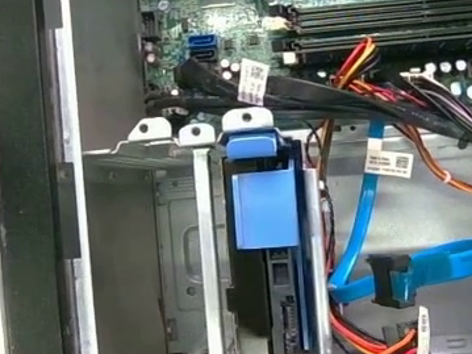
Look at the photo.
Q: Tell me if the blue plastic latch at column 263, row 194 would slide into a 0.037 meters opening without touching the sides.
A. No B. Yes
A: B
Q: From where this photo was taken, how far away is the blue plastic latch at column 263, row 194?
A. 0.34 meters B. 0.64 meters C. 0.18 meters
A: C
